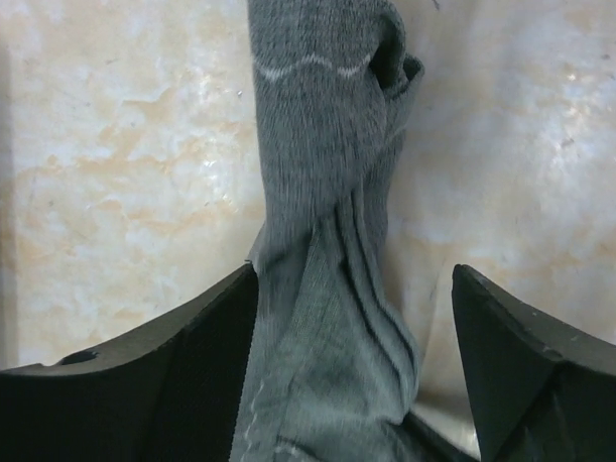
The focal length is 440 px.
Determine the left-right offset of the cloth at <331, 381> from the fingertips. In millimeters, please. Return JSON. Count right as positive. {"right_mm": -12}
